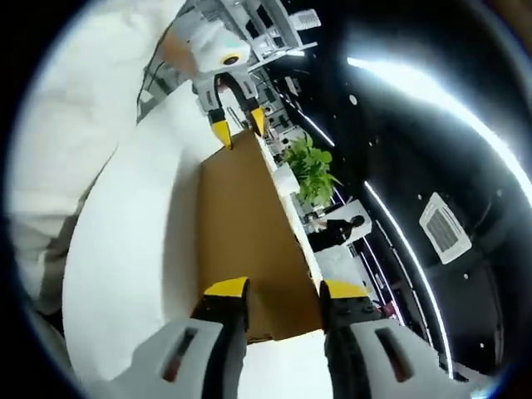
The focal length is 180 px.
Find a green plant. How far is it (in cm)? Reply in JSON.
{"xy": [309, 162], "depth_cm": 78.9}
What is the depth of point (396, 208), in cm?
322.1
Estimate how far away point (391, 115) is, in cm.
204.4
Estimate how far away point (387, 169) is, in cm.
294.2
